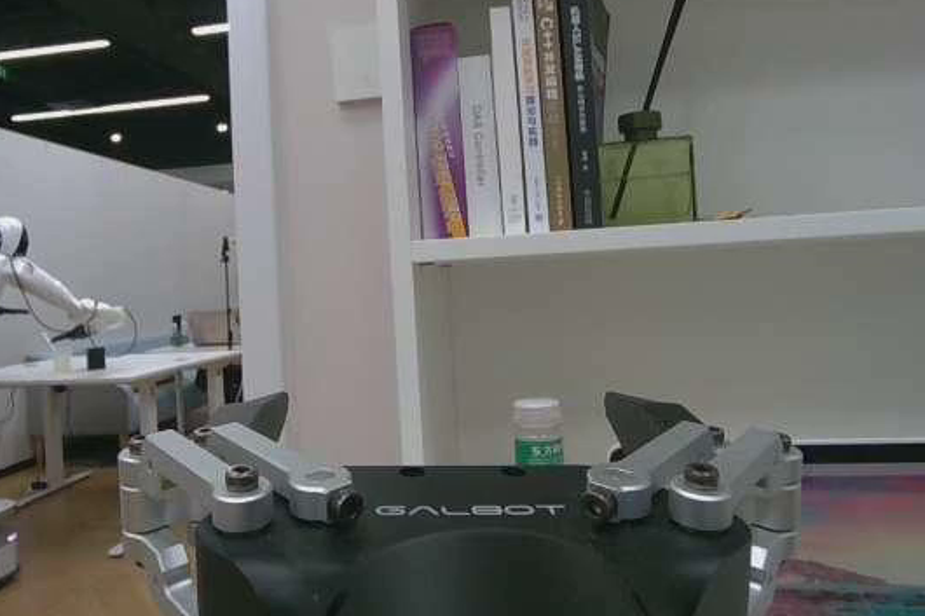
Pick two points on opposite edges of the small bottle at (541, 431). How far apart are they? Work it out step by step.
True span ≈ 3.7 cm
Opposite edges: (515, 431), (561, 431)
Apparent span = 561 − 515 = 46 px
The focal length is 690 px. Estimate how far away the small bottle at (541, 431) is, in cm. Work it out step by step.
Depth = focal length × true span ÷ apparent span = 690 × 3.7 ÷ 46 = 55.5 cm
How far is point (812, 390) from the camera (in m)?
0.72
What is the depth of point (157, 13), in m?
5.74
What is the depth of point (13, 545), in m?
2.51
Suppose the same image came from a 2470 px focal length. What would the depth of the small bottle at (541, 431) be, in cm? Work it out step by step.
Depth = focal length × true span ÷ apparent span = 2470 × 3.7 ÷ 46 = 198.7 cm
